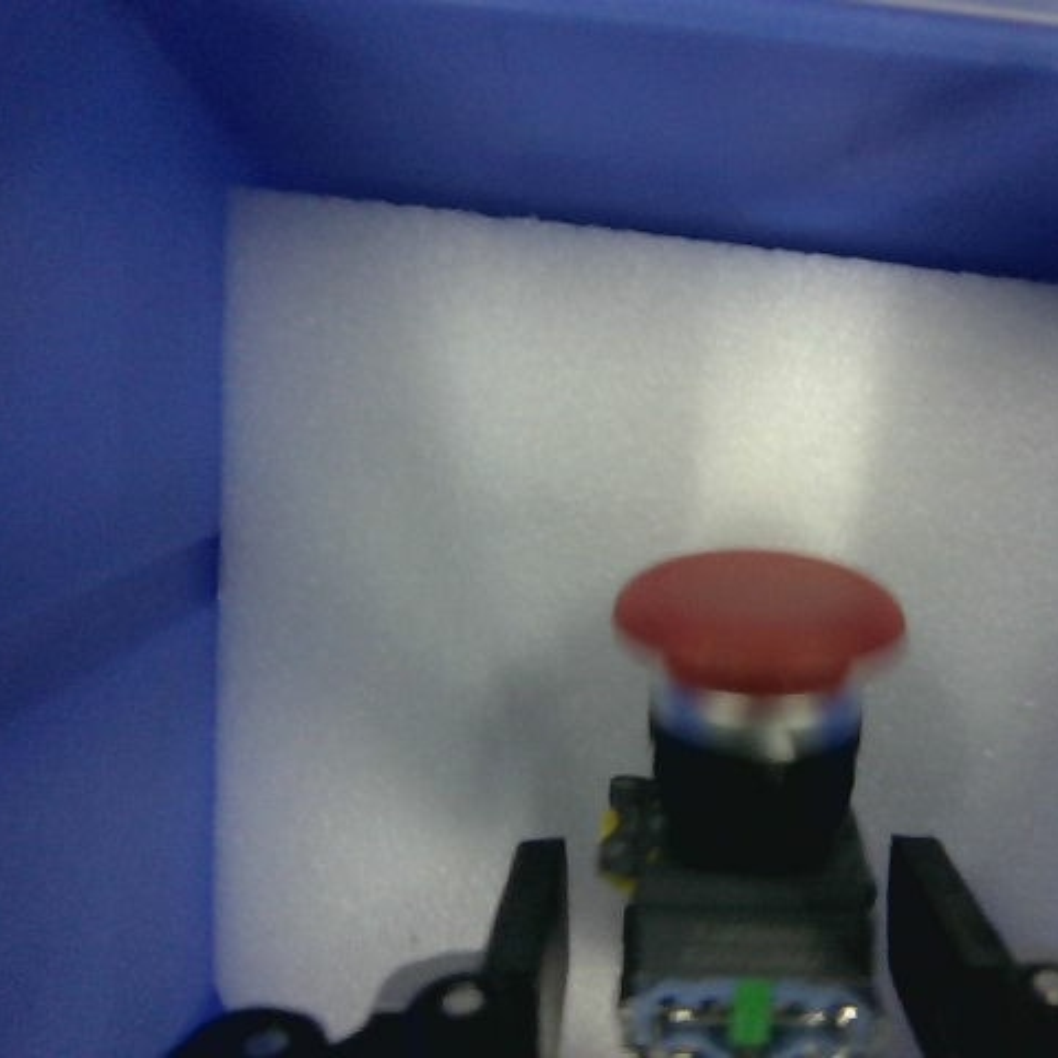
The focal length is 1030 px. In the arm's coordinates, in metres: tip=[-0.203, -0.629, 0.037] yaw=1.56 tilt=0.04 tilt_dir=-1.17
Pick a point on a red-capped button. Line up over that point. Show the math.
Red-capped button: pixel (750, 622)
Where the gripper would land: (725, 898)
Gap right in the image ~ 0.005 m
Gap up in the image ~ 0.045 m
Image right, in the arm's axes = (cos(yaw), sin(yaw)) = (cos(1.56), sin(1.56)) = (0.011, 1.000)
Image up, in the arm's axes = (-sin(yaw), cos(yaw)) = (-1.000, 0.011)
Move = gap right * image right + gap up * image up = 0.005 * (0.011, 1.000) + 0.045 * (-1.000, 0.011) = (-0.045, 0.005) m
Goal = tip + move = (-0.203, -0.629) + (-0.045, 0.005) = (-0.248, -0.624) m
Length of the move = sqrt((-0.045)**2 + 0.005**2) = 0.045 m
Already lined up (within 0.02 m)? 0.045 >= 0.02, so no
